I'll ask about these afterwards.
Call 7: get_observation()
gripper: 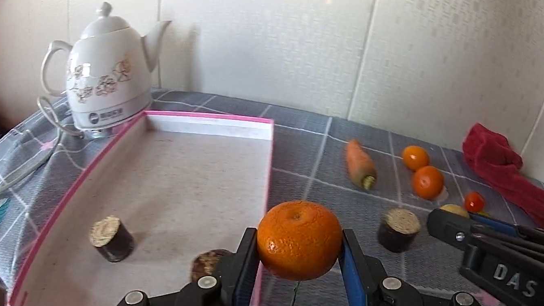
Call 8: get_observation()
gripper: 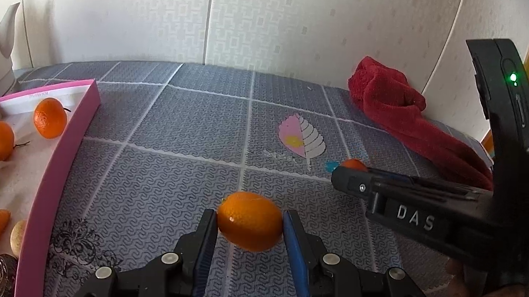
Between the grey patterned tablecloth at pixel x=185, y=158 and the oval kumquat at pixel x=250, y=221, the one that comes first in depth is the oval kumquat.
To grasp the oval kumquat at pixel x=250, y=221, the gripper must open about 37 millimetres.
